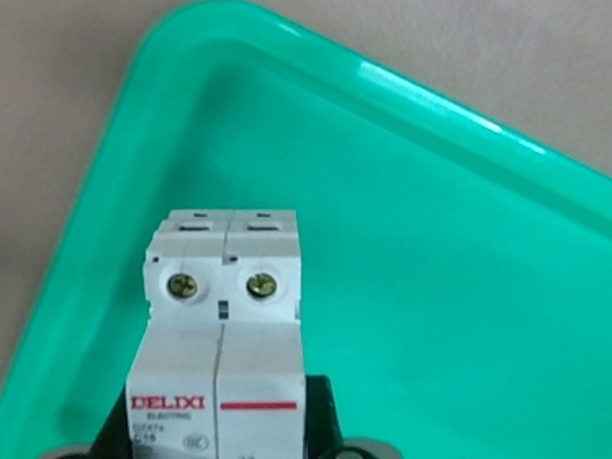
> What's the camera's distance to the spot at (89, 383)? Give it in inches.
12.0 in
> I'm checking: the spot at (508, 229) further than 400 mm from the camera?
No
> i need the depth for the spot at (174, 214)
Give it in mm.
173 mm
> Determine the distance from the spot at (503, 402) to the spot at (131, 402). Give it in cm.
22.2 cm
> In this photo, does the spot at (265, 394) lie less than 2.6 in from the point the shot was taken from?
No
